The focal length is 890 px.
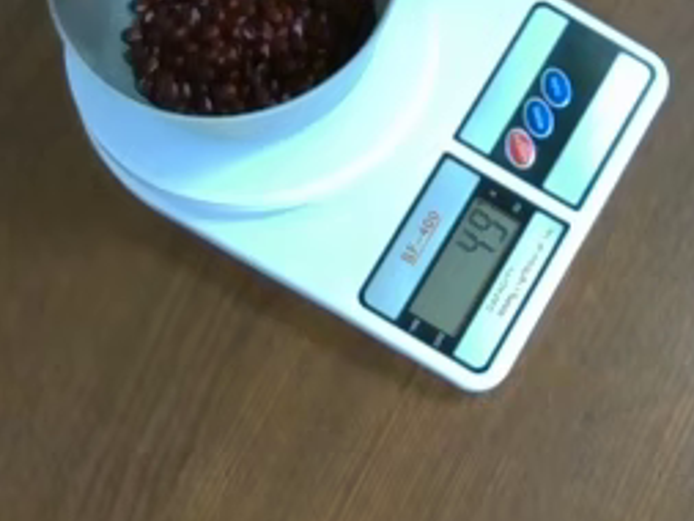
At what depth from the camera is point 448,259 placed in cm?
33.6

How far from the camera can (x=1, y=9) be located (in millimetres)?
411

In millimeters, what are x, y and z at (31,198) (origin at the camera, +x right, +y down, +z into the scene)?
(-132, -25, 384)

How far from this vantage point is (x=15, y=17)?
16.09 inches

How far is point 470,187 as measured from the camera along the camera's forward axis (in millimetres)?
343

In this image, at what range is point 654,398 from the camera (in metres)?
0.333

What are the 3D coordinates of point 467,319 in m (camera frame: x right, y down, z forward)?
(0.045, 0.022, 0.331)

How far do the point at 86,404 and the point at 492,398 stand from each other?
0.527 ft

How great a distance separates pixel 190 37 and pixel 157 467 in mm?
164

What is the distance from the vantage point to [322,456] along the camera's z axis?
0.340m

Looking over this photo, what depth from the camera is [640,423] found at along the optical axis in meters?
0.331

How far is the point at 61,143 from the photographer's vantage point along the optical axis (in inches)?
15.32

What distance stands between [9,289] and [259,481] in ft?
0.432

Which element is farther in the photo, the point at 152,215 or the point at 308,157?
the point at 152,215

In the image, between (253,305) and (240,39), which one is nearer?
(240,39)

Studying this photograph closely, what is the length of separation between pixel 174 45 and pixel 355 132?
0.074 metres

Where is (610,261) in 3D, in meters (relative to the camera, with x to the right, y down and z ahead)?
(0.105, 0.001, 0.349)

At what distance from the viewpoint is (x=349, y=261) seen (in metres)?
0.337

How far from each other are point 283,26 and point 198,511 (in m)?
0.186

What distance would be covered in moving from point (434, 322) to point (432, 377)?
26 mm

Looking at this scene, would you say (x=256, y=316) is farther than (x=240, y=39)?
Yes
